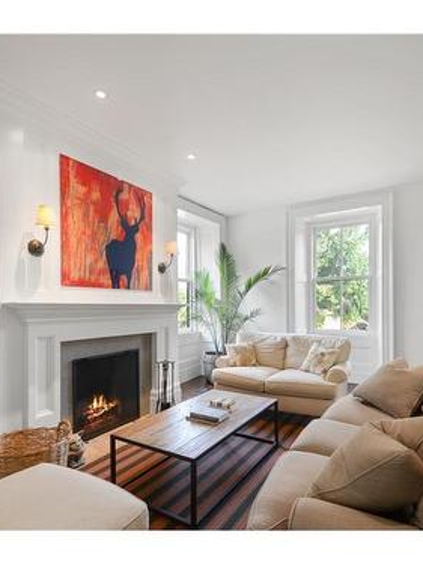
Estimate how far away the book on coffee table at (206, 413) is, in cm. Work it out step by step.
Edge pixels: (189, 410), (228, 417)
Actual span ≈ 25.7 cm
Span in pixels = sqrt((228 - 189)^2 + (417 - 410)^2) = 40 px
Focal length ≈ 330 px
Distance from the camera = focal length * actual span / span in pixels = 330 * 25.7 / 40 = 212.0 cm
